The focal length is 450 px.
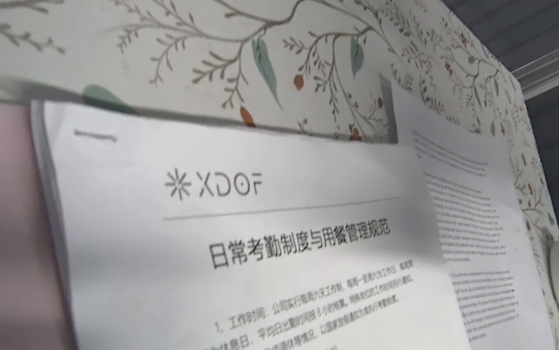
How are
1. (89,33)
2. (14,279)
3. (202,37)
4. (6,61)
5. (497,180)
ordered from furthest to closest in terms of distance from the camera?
(497,180) → (202,37) → (89,33) → (6,61) → (14,279)

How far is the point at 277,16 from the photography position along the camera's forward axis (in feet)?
0.81

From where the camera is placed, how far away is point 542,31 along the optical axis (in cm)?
64.1

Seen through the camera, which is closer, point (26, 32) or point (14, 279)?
point (14, 279)

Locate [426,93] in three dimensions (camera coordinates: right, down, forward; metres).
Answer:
(0.125, -0.062, 0.374)

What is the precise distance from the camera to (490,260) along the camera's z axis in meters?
0.36

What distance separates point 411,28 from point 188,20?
25.2 centimetres

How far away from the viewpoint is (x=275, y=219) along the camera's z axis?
0.608 feet

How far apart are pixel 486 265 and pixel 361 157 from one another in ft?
0.61

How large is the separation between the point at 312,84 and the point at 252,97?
0.05 metres

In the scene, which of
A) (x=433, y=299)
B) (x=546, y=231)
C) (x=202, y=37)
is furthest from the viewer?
(x=546, y=231)

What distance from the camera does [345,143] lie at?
23.8cm

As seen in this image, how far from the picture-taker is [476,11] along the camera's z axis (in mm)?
584

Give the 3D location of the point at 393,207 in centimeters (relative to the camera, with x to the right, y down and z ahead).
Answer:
(6.6, 1.8, 24.8)

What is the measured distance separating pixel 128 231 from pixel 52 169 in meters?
0.03

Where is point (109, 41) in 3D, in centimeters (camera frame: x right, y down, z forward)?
(-5.5, -4.0, 16.9)

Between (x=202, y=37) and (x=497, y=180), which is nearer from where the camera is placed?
(x=202, y=37)

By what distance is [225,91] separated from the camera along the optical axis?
200 millimetres

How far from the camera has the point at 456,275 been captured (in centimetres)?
30.9

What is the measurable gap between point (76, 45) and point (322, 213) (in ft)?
0.36

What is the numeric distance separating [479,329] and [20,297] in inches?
11.50

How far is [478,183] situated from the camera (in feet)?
1.30

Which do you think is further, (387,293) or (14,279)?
(387,293)
